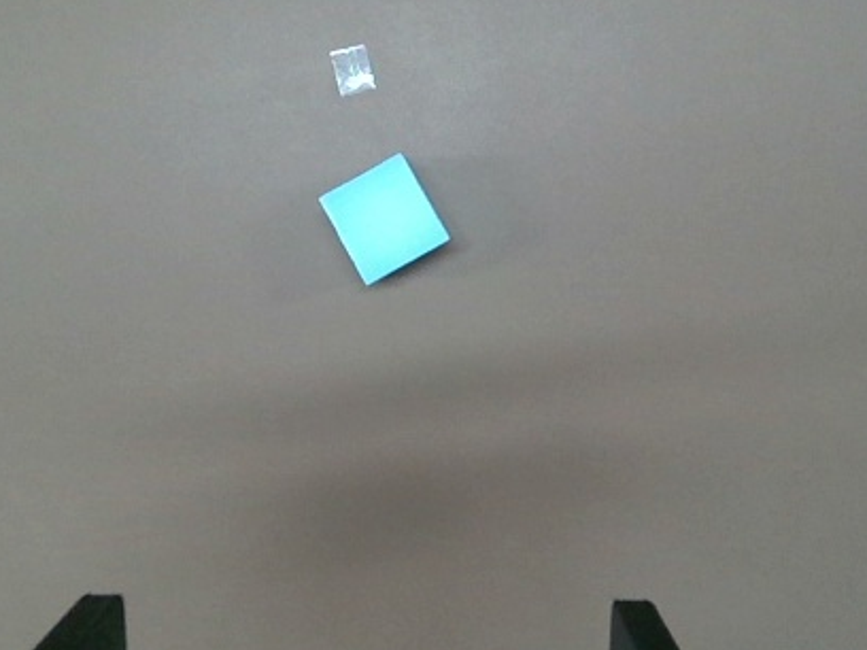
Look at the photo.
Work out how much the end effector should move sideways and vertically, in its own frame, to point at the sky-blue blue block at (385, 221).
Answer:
1.4 cm to the left, 8.3 cm up
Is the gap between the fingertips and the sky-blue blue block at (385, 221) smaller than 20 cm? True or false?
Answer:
False
